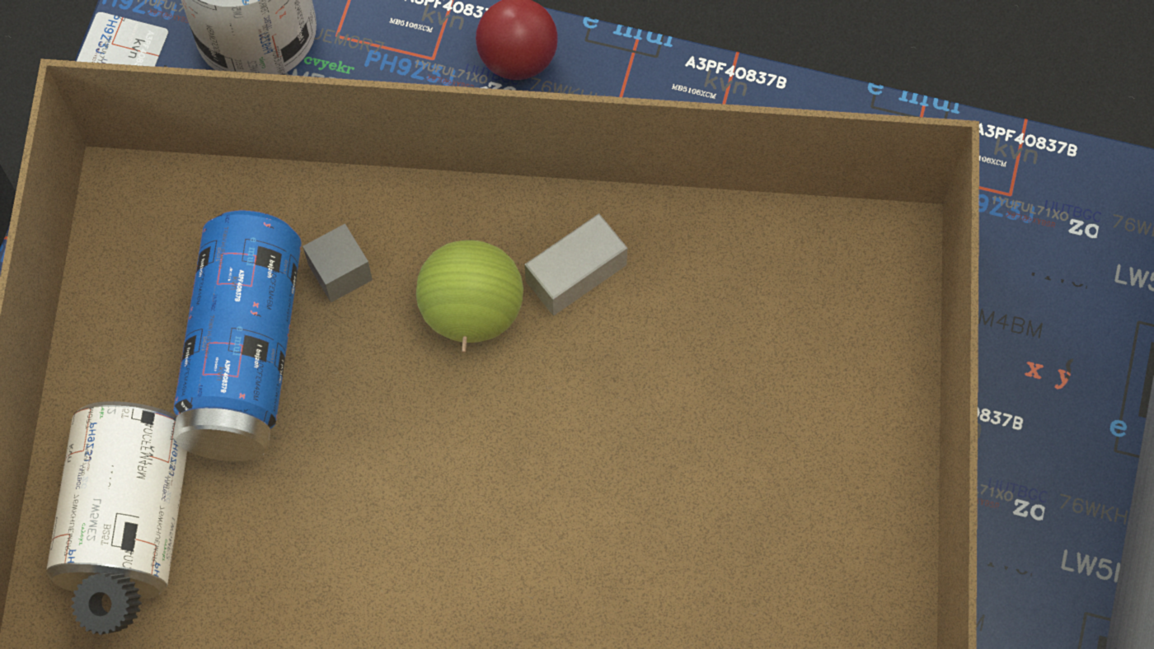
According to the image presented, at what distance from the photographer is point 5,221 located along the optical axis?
2.170 meters

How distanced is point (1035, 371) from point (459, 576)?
405 millimetres

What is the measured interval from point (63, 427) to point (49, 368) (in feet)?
0.140

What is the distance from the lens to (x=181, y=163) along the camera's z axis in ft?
4.829

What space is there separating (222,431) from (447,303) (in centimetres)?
16.6

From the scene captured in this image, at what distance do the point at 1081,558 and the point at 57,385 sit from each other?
2.225ft

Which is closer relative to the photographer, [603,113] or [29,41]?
[603,113]

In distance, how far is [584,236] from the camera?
1417mm

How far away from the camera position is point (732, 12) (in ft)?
8.175

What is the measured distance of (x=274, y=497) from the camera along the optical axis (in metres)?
1.384

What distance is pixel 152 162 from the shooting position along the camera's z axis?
4.830 feet

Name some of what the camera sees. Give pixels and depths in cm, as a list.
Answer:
- block (338, 263): 141.0 cm

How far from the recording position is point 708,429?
1.402 m

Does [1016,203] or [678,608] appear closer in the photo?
[678,608]

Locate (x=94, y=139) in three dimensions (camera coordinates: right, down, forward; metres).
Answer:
(-0.331, -0.127, 1.466)

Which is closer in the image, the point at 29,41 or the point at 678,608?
the point at 678,608

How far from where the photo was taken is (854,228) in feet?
4.771

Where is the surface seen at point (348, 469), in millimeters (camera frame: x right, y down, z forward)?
(-149, 95, 1391)
